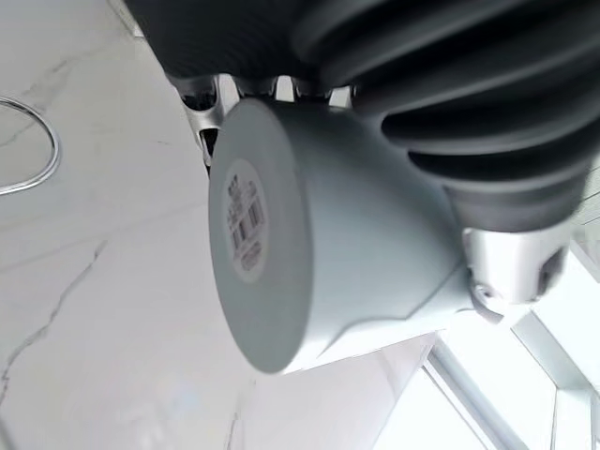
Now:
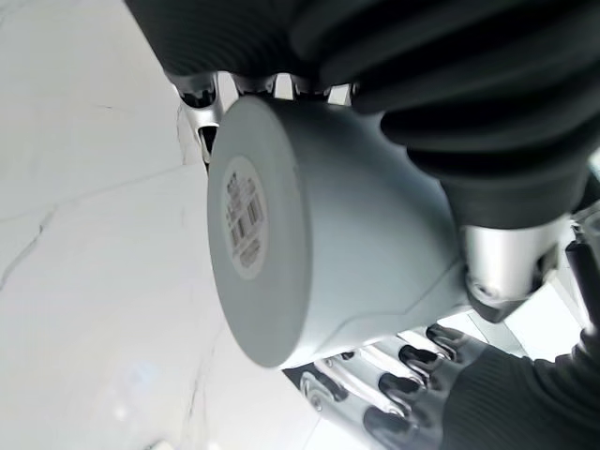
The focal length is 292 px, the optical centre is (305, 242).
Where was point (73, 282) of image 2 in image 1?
[122, 306]
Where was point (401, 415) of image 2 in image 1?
out of view
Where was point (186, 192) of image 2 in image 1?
hidden
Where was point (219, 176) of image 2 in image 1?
on the gripper
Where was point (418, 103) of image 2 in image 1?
on the gripper
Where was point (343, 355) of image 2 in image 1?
hidden
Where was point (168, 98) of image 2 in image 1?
hidden
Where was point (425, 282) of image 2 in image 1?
moved
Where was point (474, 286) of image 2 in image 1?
on the gripper
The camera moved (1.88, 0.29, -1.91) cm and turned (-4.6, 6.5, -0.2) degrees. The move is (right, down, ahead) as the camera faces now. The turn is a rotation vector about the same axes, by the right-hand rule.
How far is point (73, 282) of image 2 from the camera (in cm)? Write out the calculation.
Match in image 1: (122, 306)
Lens distortion: small
Corrected for the turn = (122, 306) rotated by (4.6, -6.5, 0.2) degrees = (75, 285)
Disparity in y = 285 - 282 = 3 px, too small to triangulate
Depth ≈ 55.8 cm
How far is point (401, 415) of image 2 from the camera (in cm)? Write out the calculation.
Match in image 1: out of view, so can't triangulate
Depth ≈ 11.7 cm
